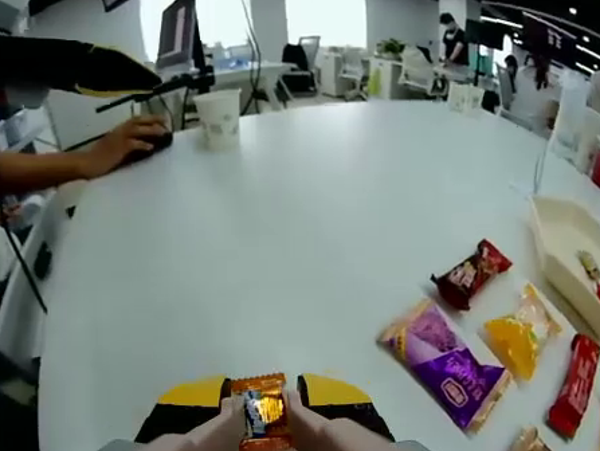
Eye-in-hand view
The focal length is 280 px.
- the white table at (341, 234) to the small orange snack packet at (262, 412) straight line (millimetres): 163
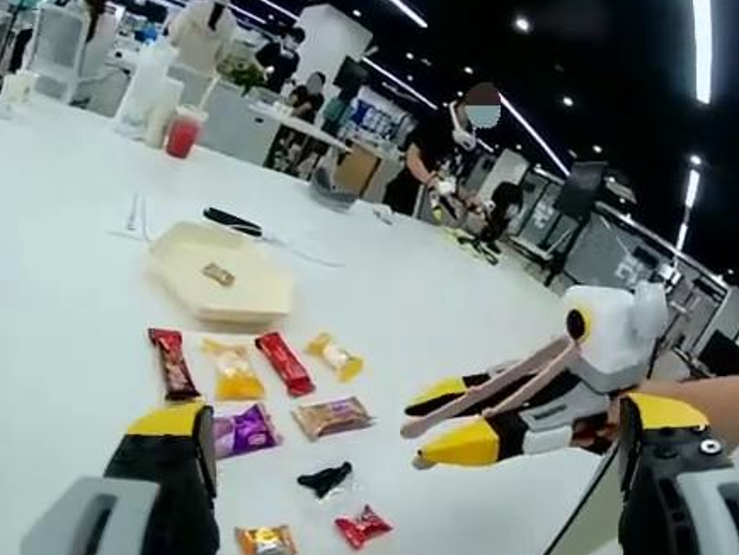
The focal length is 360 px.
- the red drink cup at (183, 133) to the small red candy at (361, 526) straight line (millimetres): 877
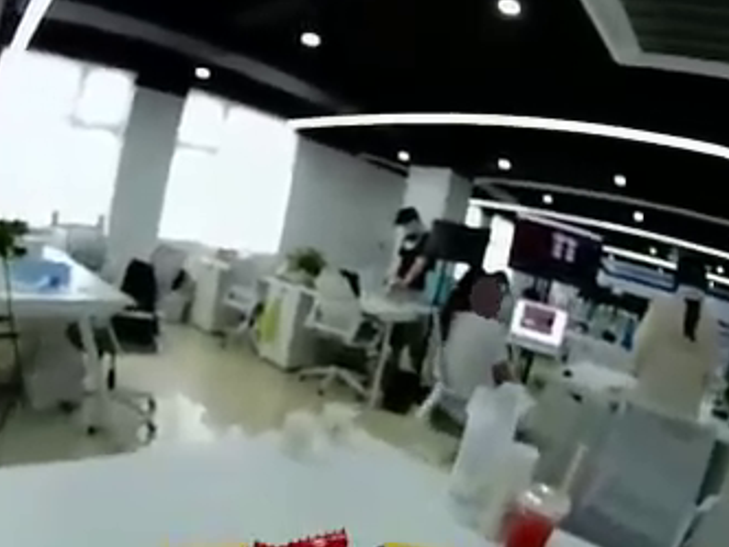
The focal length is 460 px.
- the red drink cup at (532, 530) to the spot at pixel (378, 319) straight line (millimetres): 3127
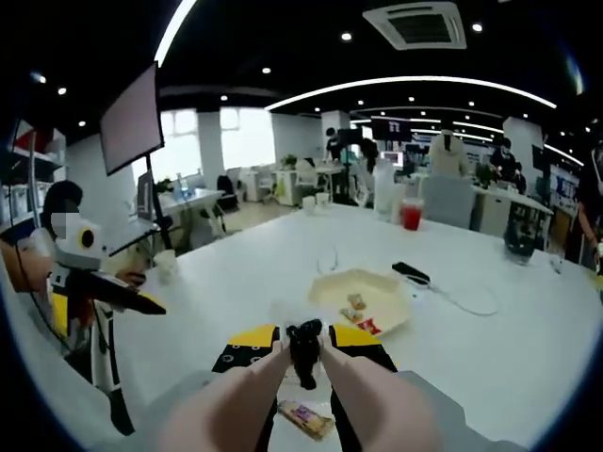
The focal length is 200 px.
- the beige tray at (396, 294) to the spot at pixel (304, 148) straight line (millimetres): 6749
